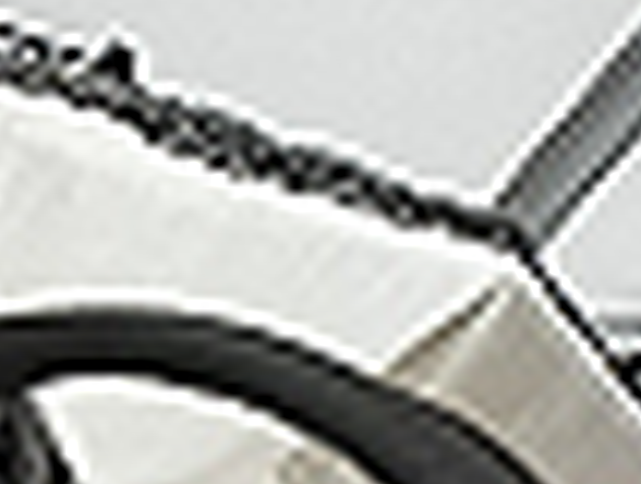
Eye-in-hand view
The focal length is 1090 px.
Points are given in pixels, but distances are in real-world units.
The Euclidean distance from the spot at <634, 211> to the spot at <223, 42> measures 175cm.
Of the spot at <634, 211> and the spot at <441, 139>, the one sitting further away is the spot at <634, 211>.
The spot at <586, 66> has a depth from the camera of 167cm.
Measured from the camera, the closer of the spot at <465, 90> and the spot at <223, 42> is the spot at <223, 42>.
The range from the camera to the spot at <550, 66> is 157cm.
